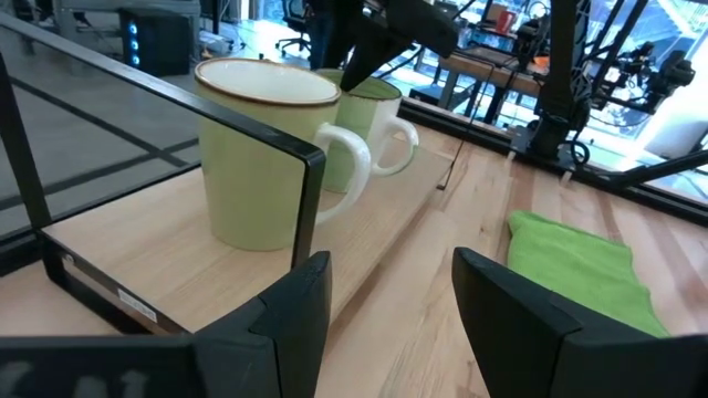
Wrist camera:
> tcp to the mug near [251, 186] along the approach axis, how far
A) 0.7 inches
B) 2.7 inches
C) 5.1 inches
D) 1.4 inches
C
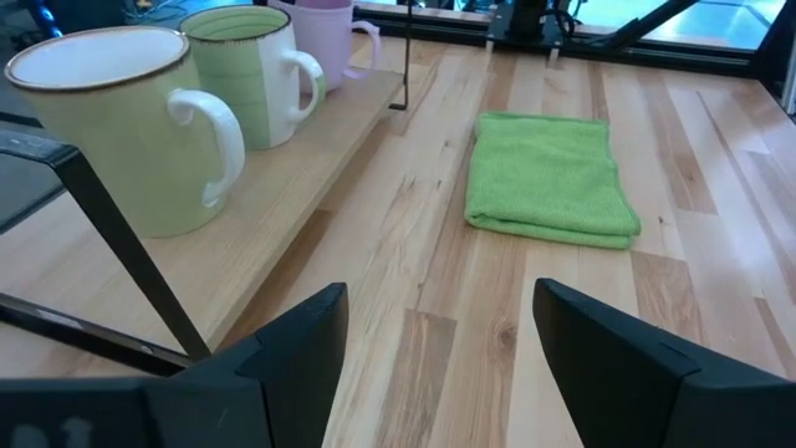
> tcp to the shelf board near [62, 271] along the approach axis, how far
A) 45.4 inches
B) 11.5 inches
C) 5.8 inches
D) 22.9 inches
C
